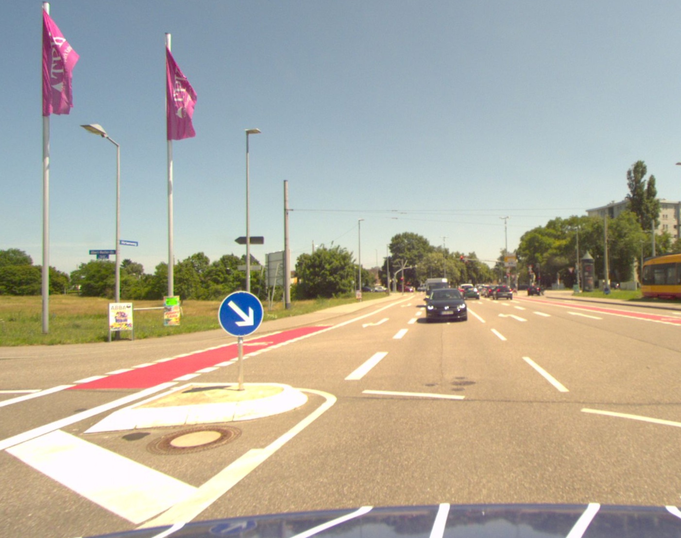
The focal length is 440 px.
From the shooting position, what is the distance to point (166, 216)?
66.7 ft

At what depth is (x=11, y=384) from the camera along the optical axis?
32.4 feet

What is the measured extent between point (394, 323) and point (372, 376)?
41.0 ft

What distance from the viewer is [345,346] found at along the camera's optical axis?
12.8 m

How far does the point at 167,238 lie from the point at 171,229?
1.39 ft

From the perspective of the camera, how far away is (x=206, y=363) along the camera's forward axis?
11.0 m

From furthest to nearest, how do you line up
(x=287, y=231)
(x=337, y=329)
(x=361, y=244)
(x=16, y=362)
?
(x=361, y=244), (x=287, y=231), (x=337, y=329), (x=16, y=362)

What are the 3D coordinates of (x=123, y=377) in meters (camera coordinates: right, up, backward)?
(-4.03, -2.14, -9.85)

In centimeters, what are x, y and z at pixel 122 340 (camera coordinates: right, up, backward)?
(-697, -245, -1702)

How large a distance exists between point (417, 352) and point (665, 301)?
24.8 m

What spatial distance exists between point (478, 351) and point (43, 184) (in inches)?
666

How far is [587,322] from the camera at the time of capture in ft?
50.5

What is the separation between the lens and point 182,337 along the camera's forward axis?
1776cm

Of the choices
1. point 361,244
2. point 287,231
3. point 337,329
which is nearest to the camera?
point 337,329

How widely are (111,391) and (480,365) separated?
21.4 ft

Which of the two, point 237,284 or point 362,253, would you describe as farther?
point 237,284

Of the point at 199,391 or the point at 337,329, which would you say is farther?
the point at 337,329

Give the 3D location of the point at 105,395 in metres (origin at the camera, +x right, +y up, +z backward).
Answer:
(-3.62, -2.08, -8.23)

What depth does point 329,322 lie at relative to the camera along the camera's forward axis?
922 inches

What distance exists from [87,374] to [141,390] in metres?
2.72

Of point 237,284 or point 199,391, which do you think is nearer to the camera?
point 199,391

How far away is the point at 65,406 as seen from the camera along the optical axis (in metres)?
7.67

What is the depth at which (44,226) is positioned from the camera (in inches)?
746
